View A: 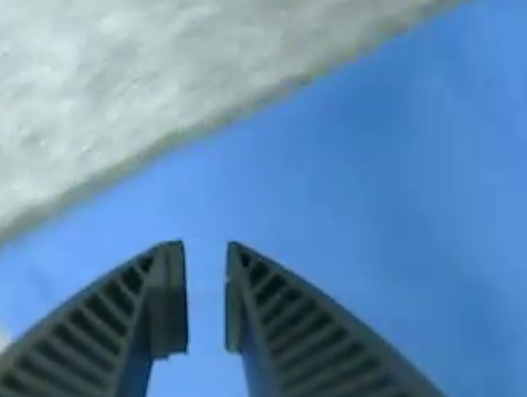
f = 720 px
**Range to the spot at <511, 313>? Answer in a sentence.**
The camera's distance to the spot at <511, 313> comes out to 23.3 centimeters.

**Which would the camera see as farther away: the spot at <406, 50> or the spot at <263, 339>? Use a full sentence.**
Ranking the spot at <406, 50> and the spot at <263, 339> by depth, the farther comes out as the spot at <406, 50>.

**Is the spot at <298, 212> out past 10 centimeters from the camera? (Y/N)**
Y

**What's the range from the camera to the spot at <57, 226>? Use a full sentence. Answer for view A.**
The distance from the camera to the spot at <57, 226> is 23.2 centimeters.

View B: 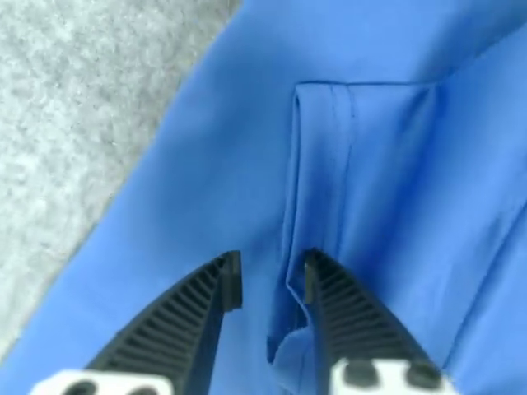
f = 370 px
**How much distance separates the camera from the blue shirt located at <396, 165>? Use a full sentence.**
The distance from the camera to the blue shirt located at <396, 165> is 12.7 centimeters.

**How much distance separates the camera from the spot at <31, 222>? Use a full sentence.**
The range from the camera to the spot at <31, 222> is 15.2 centimeters.

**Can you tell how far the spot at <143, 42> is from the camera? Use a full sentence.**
The estimated depth of the spot at <143, 42> from the camera is 14.1 centimeters.

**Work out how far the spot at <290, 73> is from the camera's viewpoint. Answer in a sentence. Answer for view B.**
The camera's distance to the spot at <290, 73> comes out to 12.5 centimeters.

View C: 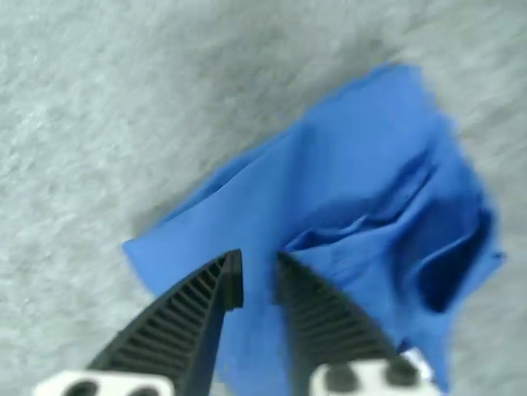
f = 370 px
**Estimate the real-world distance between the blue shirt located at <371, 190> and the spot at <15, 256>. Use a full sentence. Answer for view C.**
The real-world distance between the blue shirt located at <371, 190> and the spot at <15, 256> is approximately 20.6 centimeters.

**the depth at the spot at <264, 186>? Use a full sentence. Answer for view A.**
The estimated depth of the spot at <264, 186> from the camera is 22.8 centimeters.

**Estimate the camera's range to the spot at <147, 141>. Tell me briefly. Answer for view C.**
The depth of the spot at <147, 141> is 21.0 centimeters.

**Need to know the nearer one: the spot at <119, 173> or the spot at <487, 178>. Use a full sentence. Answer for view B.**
Of the spot at <487, 178> and the spot at <119, 173>, the one nearer the lens is the spot at <487, 178>.

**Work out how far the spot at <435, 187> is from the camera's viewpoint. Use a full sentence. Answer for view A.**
Along the camera's viewing axis, the spot at <435, 187> is 22.7 centimeters out.

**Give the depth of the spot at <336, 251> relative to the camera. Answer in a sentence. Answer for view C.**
The camera's distance to the spot at <336, 251> comes out to 19.6 centimeters.

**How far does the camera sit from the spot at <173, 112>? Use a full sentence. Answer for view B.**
The spot at <173, 112> has a depth from the camera of 13.7 centimeters.

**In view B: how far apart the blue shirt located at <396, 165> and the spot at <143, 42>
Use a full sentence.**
In the real scene, the blue shirt located at <396, 165> and the spot at <143, 42> are separated by 10.3 centimeters, point to point.

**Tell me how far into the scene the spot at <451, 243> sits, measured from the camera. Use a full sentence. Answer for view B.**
The spot at <451, 243> has a depth from the camera of 12.3 centimeters.

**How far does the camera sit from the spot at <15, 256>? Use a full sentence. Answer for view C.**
From the look of it, the spot at <15, 256> is 21.7 centimeters from the camera.

